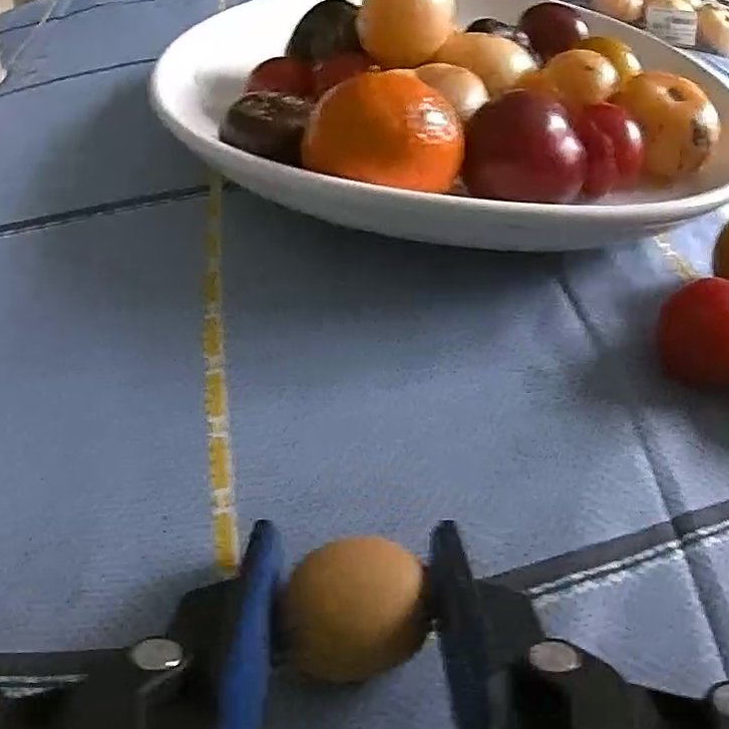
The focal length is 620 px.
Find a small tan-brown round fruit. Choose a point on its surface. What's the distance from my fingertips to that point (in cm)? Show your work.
Where the fingertips would meet: at (355, 543), depth: about 13.1 cm
Small tan-brown round fruit: at (351, 603), depth: about 9.9 cm
Forward = object depth - fingertip depth = 9.9 - 13.1 = -3.2 cm
Right of the fingertips: about -0.1 cm
Down from the fingertips: about 0.2 cm
Straight-line distance = sqrt(forward^2 + right^2 + down^2) = sqrt((-3.2)^2 + (-0.1)^2 + 0.2^2) = 3.2 cm
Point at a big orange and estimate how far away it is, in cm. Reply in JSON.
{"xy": [384, 127], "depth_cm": 15.2}
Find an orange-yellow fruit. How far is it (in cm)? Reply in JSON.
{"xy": [406, 14], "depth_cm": 19.8}
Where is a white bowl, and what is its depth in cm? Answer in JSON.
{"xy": [201, 73], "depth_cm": 23.5}
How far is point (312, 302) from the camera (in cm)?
17.6
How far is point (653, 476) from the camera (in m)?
0.140
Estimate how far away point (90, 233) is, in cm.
20.0
